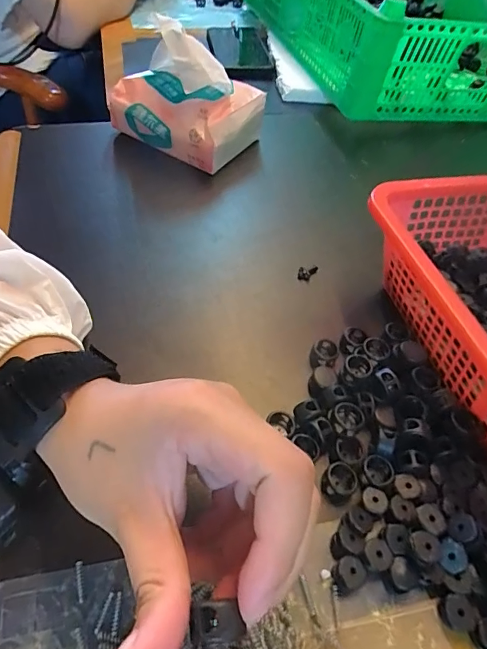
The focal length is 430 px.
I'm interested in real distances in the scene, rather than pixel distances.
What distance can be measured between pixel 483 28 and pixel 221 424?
51.1 centimetres

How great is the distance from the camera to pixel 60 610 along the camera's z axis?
19.5cm

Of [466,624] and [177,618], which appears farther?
[466,624]

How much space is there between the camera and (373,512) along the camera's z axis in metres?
0.23

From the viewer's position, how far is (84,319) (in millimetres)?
270

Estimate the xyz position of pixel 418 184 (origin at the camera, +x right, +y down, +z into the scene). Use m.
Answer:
(0.118, -0.099, 0.308)

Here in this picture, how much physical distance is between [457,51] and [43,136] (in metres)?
0.44

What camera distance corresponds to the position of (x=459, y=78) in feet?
1.90

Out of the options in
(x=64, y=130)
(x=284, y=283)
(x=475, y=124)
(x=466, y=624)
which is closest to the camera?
(x=466, y=624)

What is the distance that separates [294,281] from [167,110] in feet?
0.70

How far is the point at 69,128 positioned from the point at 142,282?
0.810 ft

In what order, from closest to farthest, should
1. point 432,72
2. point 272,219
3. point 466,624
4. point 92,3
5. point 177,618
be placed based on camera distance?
point 177,618 → point 466,624 → point 272,219 → point 432,72 → point 92,3

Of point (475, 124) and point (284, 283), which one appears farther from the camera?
point (475, 124)

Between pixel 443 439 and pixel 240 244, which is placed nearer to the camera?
pixel 443 439

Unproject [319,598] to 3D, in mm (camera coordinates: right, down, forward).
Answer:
(33, 126, 215)

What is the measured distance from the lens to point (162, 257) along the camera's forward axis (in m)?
0.34

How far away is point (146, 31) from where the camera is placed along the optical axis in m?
0.64

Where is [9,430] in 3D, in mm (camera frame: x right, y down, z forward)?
(-102, 45, 178)

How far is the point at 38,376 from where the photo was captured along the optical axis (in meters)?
0.18

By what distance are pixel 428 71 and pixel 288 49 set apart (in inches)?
9.23

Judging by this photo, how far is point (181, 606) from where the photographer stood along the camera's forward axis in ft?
0.44

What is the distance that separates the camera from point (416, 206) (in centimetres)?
32.1

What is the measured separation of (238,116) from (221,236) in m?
0.14
